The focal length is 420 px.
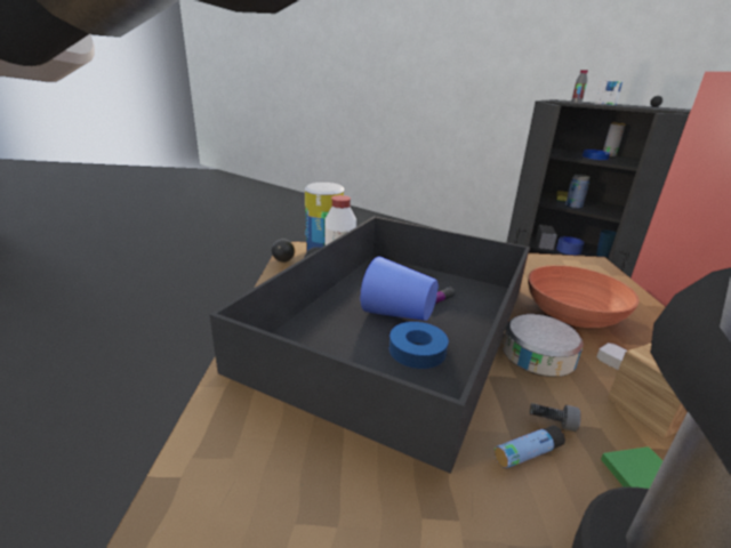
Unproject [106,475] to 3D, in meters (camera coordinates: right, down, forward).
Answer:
(-0.770, 0.600, 1.249)

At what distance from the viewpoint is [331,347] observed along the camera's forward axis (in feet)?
1.64

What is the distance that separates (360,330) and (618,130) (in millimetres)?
1708

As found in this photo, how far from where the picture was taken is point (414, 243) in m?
0.71

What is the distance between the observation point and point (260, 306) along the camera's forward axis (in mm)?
488

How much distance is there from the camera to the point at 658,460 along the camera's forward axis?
1.197 ft

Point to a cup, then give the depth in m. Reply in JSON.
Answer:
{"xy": [398, 291], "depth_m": 0.521}

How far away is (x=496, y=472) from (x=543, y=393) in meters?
0.13

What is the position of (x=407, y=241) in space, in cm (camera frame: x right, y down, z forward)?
(7.1, -5.5, 71.3)

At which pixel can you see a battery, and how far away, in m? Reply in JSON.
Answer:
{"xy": [529, 446], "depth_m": 0.361}

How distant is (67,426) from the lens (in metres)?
1.41

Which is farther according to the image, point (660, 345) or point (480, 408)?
point (480, 408)

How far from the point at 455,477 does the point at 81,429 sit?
1504 millimetres

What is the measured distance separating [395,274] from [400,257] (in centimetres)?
20.4

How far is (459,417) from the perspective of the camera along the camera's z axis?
1.069ft

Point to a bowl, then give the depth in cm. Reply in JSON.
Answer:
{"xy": [581, 295], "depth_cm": 63.3}

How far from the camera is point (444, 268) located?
0.70 metres

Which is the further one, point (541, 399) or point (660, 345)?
point (541, 399)

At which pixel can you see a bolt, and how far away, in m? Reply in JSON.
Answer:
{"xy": [563, 417], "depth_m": 0.398}

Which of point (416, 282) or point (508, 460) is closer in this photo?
point (508, 460)

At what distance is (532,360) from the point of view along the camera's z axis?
18.40 inches
